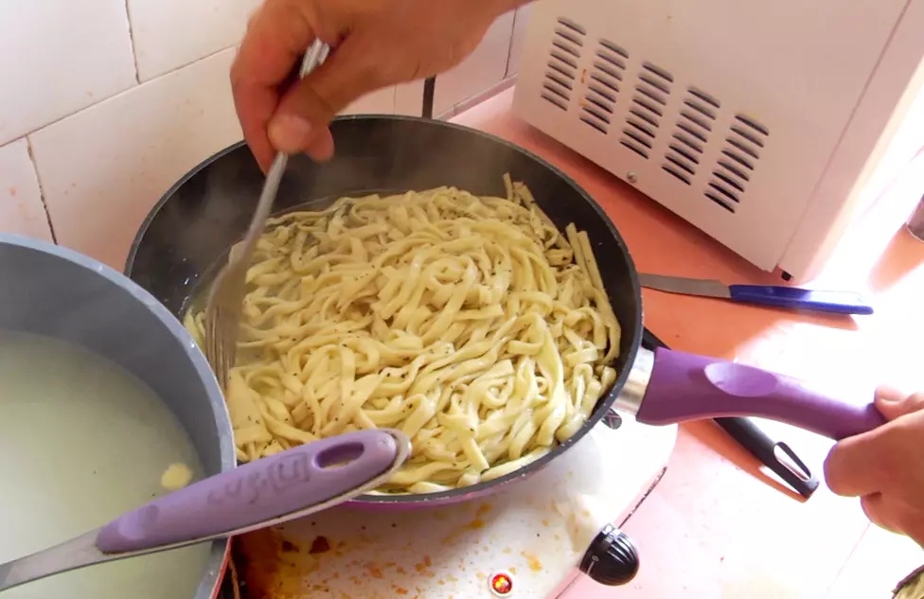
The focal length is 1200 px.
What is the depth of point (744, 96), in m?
0.65
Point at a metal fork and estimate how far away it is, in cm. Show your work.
Location: (241, 258)
Edges: (222, 386), (318, 40)
Size in pixels = √((318 − 222)² + (386 − 40)²) = 359 px
Real size ≈ 18.2 cm
Distance from the camera = focal length × real size ÷ size in pixels = 1200 × 18.2 ÷ 359 = 60.8 cm
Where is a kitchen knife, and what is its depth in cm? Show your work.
Location: (761, 294)
Edges: (638, 277), (871, 308)
Size in pixels = √((871 − 638)² + (308 − 277)²) = 235 px
Real size ≈ 13.9 cm
Distance from the camera = focal length × real size ÷ size in pixels = 1200 × 13.9 ÷ 235 = 71.0 cm
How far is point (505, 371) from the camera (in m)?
0.62
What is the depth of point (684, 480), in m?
0.63
